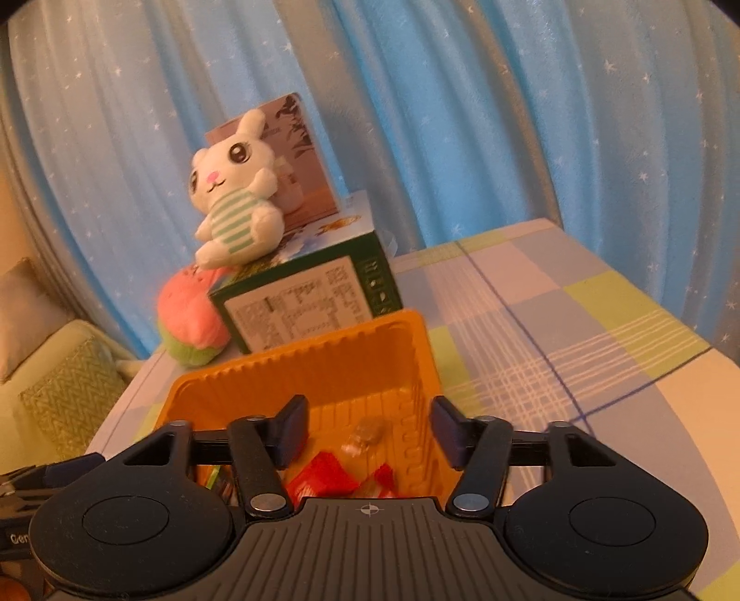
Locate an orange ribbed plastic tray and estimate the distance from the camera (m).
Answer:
(296, 370), 0.315 m

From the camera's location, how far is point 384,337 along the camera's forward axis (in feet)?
0.973

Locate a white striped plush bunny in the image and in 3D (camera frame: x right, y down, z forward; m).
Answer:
(231, 203), at (-0.154, -0.130, 0.353)

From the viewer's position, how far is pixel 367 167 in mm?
546

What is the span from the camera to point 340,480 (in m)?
0.234

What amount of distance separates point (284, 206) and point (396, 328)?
259 mm

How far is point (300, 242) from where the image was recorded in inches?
15.49

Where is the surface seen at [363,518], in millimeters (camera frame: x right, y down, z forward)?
(-1, 34, 53)

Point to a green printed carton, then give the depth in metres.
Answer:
[305, 301], 0.372 metres

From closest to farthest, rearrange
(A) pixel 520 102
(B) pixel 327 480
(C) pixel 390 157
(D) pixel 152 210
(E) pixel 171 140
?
1. (B) pixel 327 480
2. (A) pixel 520 102
3. (C) pixel 390 157
4. (E) pixel 171 140
5. (D) pixel 152 210

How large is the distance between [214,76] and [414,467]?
75.8 cm

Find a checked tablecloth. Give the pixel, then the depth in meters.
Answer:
[577, 333], 0.298 meters

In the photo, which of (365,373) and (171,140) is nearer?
(365,373)

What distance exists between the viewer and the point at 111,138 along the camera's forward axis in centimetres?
67.7

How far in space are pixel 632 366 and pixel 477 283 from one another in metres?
0.236

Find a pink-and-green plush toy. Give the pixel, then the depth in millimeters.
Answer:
(189, 323), 432 millimeters

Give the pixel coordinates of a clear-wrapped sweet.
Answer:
(365, 435)

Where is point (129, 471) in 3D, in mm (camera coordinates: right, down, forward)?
(-52, 33, 57)

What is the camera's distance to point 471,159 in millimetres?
592

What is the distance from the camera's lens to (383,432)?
28.6 centimetres

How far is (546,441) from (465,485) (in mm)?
33

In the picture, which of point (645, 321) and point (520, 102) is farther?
point (520, 102)

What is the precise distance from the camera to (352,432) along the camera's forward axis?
0.953 ft
